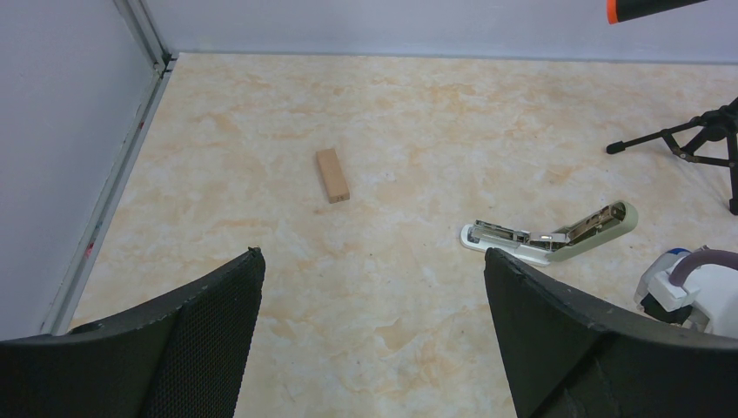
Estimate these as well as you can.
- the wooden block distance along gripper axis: 0.245m.
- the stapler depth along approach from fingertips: 0.151m.
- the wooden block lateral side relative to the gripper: Left.
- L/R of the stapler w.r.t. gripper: Right.
